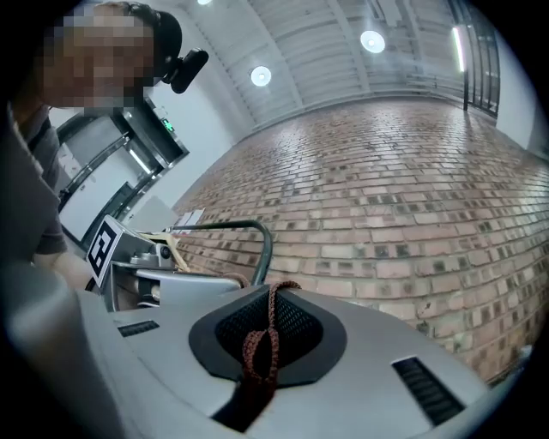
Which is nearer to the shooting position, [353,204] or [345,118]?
[353,204]

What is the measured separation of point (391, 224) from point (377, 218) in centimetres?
5.7

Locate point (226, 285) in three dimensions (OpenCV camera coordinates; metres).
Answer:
(-0.045, 0.060, 0.105)

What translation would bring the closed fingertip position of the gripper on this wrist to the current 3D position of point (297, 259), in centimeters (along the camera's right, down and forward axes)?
(8.9, 9.9, 36.6)

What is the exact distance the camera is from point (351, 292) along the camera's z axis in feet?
1.063

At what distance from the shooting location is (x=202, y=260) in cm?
69.1

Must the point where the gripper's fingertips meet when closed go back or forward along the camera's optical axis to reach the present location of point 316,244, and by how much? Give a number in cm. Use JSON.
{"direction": "forward", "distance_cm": 36.8}

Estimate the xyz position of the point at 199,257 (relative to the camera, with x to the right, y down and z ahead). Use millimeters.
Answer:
(-471, 240, 719)

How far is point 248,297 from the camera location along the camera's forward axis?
0.288ft

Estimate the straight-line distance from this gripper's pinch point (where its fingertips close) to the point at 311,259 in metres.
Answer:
0.380

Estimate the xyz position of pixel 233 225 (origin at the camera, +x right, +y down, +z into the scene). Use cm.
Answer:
(-14.0, 2.3, 42.4)

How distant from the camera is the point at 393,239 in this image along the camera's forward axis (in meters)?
0.352

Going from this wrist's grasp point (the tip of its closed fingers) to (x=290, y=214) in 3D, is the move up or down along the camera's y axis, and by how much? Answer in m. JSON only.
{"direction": "up", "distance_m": 0.074}

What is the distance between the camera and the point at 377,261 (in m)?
0.342

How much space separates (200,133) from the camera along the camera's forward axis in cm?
244.1

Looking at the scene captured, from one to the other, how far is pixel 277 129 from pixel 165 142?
2.235 metres

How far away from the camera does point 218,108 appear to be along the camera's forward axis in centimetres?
276.7

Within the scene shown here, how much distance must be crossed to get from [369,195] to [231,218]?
2.625 ft

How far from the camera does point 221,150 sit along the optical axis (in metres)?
2.985

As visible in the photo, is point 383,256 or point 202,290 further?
point 383,256

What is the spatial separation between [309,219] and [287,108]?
4009 mm

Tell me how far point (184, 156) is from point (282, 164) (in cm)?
236.2

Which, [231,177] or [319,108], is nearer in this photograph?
[231,177]

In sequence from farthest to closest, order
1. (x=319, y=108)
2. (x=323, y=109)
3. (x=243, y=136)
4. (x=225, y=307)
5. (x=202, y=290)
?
(x=243, y=136)
(x=319, y=108)
(x=323, y=109)
(x=202, y=290)
(x=225, y=307)

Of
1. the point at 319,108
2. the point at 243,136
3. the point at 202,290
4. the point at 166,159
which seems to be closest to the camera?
the point at 202,290

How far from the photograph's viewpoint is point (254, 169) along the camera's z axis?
49.39 inches
